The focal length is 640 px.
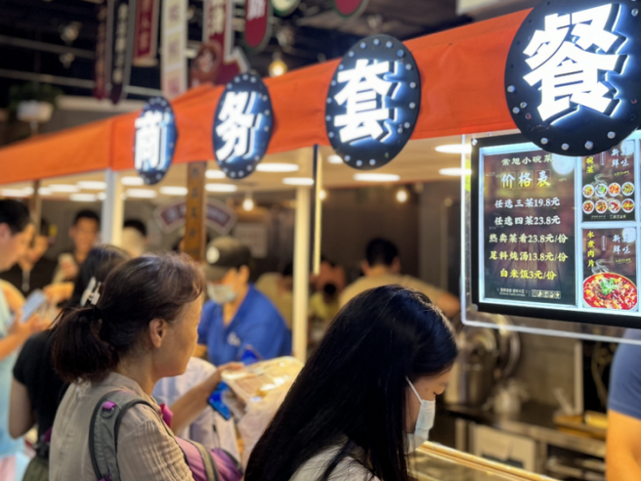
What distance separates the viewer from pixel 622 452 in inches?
83.7

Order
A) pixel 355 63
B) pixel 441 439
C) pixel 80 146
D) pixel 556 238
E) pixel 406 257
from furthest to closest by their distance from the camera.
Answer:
1. pixel 406 257
2. pixel 441 439
3. pixel 80 146
4. pixel 355 63
5. pixel 556 238

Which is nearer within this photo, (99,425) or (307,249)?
(99,425)

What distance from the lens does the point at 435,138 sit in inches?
83.5

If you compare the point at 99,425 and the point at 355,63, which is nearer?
the point at 99,425

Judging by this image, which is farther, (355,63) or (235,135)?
(235,135)

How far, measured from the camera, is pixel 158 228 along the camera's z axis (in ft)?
35.9

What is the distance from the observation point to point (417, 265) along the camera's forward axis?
836 centimetres

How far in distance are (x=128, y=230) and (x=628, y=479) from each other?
397 cm

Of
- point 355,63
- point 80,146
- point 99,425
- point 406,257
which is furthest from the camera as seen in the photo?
point 406,257

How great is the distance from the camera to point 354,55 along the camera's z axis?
7.37ft

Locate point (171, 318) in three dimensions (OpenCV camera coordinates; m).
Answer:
(-0.38, 0.20, 1.61)

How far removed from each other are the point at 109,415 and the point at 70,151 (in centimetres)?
319

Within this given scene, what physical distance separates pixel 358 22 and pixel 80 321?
6915mm

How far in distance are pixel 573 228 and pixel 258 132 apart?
1423 millimetres

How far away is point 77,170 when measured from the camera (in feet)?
13.6

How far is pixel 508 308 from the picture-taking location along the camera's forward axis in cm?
190

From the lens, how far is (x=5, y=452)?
311cm

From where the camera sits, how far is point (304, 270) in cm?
412

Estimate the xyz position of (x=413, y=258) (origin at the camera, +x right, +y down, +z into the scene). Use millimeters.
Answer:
(1226, 237, 8473)

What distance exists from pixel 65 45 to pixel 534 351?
316 inches

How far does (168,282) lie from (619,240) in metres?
1.16

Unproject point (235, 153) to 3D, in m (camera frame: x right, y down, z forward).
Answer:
(-0.37, -0.39, 2.83)
